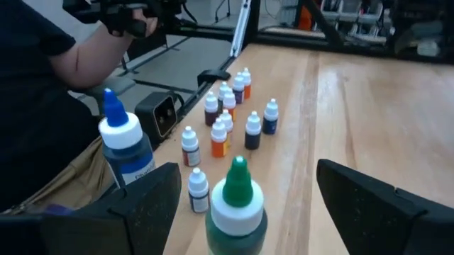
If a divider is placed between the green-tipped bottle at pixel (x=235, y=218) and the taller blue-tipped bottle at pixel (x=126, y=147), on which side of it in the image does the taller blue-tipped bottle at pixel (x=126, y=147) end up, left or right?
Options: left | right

left

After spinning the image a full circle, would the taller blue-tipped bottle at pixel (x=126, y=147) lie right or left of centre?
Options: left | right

left

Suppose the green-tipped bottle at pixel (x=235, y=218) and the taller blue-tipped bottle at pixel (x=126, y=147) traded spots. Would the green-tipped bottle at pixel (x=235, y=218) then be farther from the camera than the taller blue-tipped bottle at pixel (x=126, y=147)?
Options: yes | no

yes

